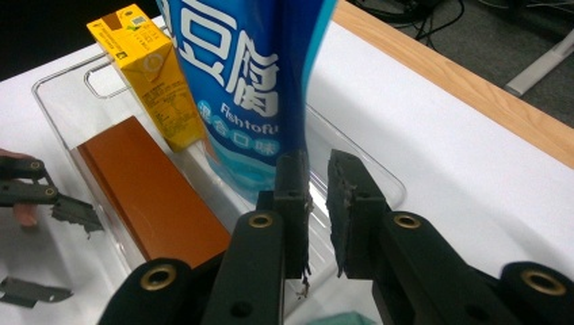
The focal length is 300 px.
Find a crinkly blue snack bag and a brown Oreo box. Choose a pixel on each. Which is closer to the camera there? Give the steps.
Crinkly blue snack bag: pixel (245, 41), depth: about 12.5 cm
Brown Oreo box: pixel (173, 226), depth: about 18.8 cm
Compare the depths: 12.5 < 18.8
Closer to the camera: crinkly blue snack bag
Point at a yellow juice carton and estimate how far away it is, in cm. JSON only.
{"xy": [134, 42], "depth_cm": 20.5}
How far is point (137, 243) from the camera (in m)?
0.183
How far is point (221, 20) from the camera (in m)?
0.130
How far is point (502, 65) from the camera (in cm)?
126.4
